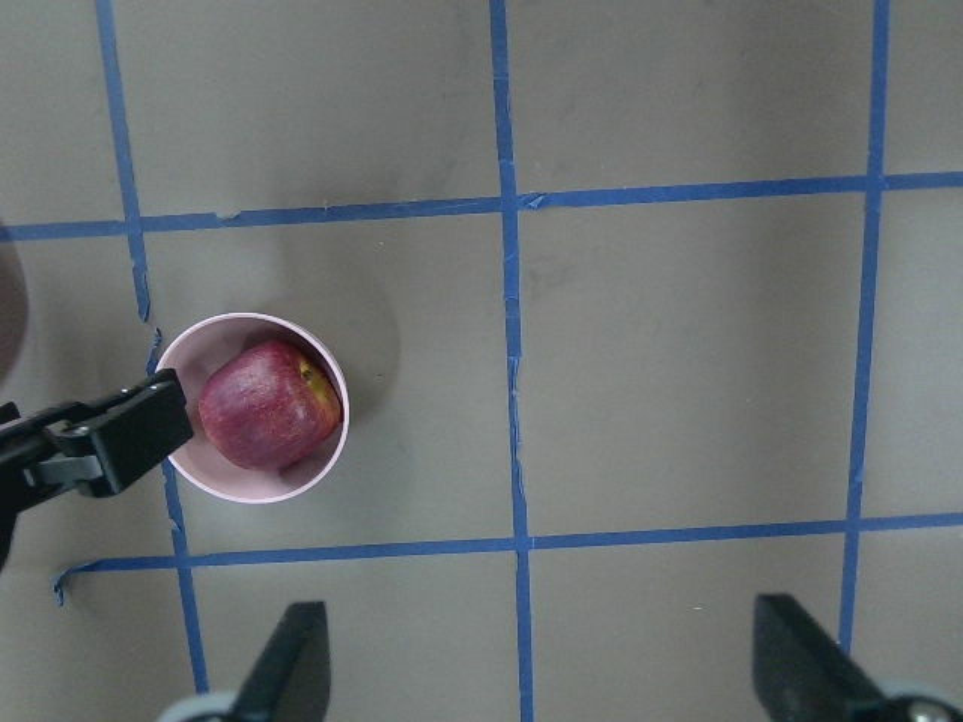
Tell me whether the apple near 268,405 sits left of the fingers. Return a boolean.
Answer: true
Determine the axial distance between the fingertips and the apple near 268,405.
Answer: about 25.6 centimeters
